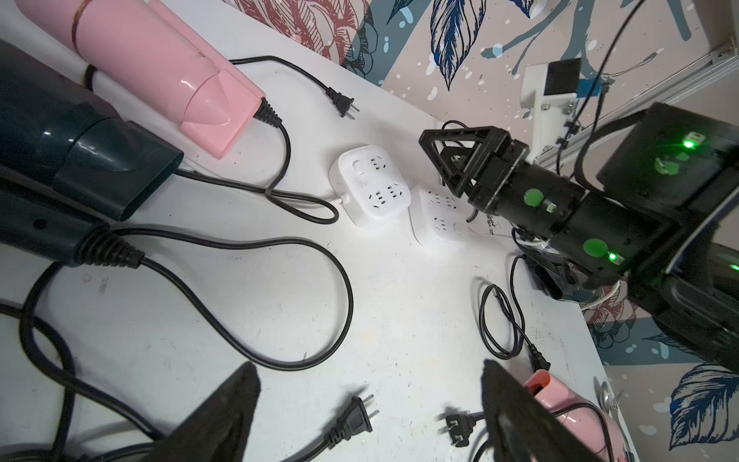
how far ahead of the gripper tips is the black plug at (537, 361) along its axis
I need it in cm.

21.7 centimeters

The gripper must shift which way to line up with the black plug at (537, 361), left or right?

right

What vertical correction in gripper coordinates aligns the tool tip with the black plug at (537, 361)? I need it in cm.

down: 28.2 centimeters

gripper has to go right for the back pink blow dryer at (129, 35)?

no

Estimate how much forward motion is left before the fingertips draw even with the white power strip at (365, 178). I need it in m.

0.257 meters

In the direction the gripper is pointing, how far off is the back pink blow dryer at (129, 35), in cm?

17.5 centimeters

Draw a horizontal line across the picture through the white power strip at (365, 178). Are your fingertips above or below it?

below

